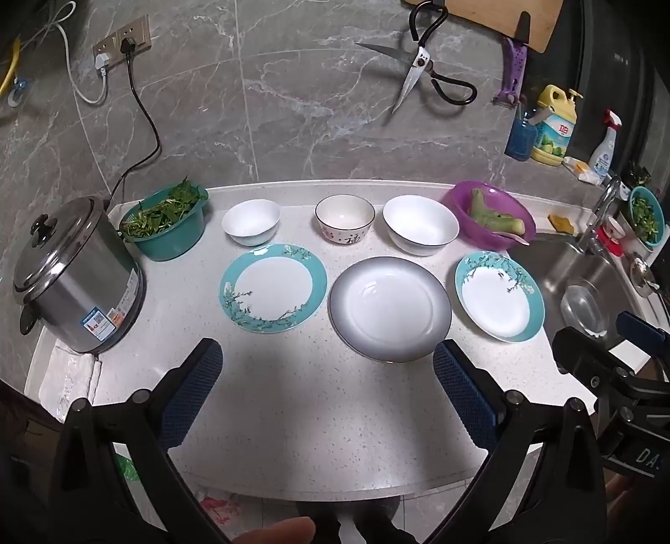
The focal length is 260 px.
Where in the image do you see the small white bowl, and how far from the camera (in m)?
(251, 222), 0.514 m

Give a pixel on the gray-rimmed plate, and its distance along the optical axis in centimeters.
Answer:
(390, 310), 38.5 centimeters

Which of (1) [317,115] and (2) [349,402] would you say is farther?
(1) [317,115]

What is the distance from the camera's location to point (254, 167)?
505mm

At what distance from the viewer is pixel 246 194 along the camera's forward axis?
541 mm

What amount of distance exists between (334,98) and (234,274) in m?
0.368

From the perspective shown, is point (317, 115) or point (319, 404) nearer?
point (319, 404)

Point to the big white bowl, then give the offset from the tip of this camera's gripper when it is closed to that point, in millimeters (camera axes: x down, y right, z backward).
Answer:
(421,226), offset (-124, 198, -380)

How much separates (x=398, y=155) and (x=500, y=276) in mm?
322

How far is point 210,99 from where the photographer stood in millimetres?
380

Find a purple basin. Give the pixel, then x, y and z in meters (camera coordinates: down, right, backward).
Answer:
(490, 218), at (-0.110, 0.355, -0.471)

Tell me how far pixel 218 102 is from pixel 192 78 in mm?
79

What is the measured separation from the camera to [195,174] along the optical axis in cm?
50.3

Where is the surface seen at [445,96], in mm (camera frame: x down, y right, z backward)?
(-310, 213, -350)

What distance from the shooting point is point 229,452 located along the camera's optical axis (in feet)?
0.808

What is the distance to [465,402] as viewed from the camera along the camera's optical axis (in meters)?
0.074

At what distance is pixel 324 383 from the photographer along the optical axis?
0.316 metres

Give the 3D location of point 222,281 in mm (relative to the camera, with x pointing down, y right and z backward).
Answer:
(21, -176, -413)

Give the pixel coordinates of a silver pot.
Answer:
(80, 276)

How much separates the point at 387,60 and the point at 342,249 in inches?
14.56

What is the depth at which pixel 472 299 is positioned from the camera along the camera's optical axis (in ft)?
1.290
